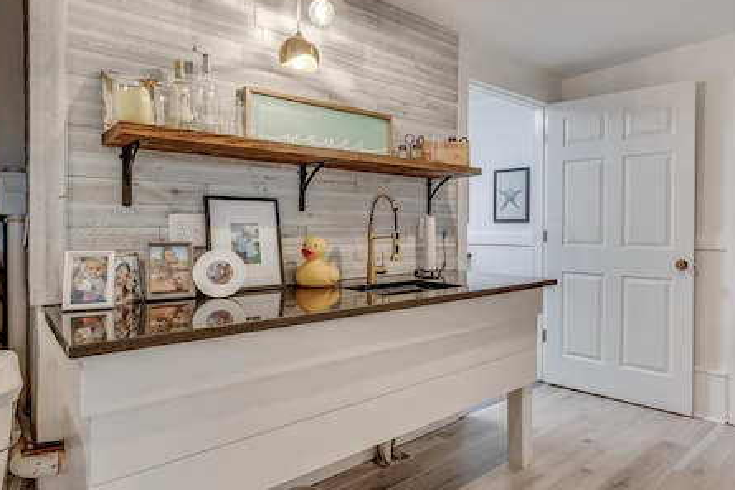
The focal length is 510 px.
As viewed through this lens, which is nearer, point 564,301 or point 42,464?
point 42,464

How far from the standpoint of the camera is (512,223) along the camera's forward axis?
13.6 ft

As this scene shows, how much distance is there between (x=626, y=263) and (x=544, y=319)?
2.44ft

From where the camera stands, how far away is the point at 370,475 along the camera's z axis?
229cm

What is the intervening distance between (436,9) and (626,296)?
2.08 metres

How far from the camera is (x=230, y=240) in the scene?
1950 mm

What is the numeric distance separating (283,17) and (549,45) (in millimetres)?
1715

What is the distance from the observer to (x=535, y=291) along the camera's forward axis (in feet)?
7.31

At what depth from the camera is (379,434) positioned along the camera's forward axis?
5.54 feet

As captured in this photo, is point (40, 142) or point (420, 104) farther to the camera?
point (420, 104)

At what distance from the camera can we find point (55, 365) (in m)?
1.63

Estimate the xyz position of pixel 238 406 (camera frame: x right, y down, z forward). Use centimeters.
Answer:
(-34, 43, 139)

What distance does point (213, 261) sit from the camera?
1.73m

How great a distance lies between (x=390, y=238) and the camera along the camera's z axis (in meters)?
2.51

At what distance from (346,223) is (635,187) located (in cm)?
193

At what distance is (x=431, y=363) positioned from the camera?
1.83 meters

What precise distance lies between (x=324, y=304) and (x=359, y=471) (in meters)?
1.09

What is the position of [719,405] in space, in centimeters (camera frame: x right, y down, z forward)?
(203, 93, 280)

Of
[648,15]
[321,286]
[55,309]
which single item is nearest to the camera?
[55,309]

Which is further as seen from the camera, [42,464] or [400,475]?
[400,475]

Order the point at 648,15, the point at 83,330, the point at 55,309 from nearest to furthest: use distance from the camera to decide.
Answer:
the point at 83,330
the point at 55,309
the point at 648,15

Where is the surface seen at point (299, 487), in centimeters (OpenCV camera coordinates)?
(-28, 102, 217)

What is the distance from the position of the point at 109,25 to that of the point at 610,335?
3117 mm
